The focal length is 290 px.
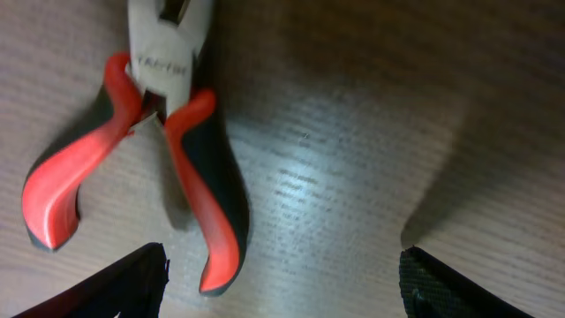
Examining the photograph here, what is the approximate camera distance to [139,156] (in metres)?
0.087

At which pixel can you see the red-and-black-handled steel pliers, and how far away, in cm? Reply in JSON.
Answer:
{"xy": [207, 185], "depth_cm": 7.7}

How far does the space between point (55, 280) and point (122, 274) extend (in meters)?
0.101

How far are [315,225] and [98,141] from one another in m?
0.069

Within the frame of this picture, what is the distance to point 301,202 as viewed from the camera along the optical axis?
9.3 centimetres

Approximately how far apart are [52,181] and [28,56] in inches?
1.33

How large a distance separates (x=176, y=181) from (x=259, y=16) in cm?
5.7

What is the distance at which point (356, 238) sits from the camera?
10.0 centimetres

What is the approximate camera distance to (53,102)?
78mm

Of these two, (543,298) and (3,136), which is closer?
(3,136)

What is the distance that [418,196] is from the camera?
3.42 inches

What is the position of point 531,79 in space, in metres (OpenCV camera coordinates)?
(0.056, -0.018, 0.064)

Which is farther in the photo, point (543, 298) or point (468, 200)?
point (543, 298)

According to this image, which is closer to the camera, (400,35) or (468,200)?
(400,35)

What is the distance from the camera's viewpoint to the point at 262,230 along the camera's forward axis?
0.335 feet

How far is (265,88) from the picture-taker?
7.1cm

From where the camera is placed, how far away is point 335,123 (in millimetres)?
75

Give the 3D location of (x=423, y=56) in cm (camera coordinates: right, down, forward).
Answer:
(3.1, -2.3, 6.3)
